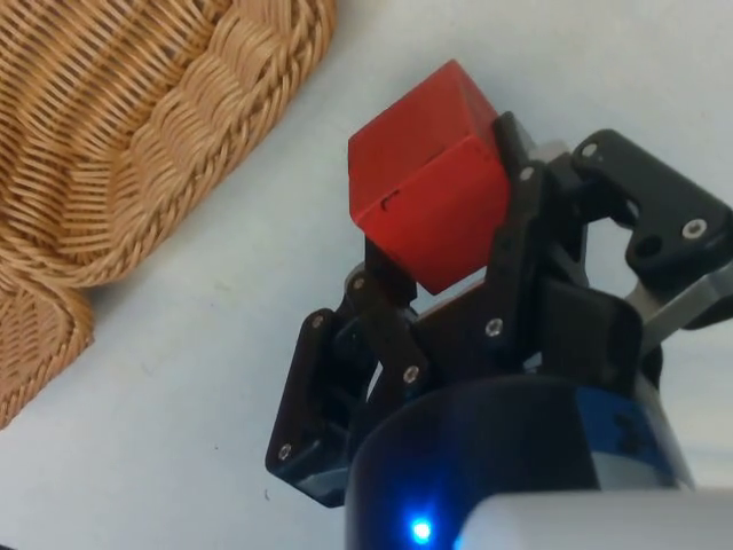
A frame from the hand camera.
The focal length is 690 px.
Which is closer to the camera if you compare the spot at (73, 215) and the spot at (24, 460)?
the spot at (73, 215)
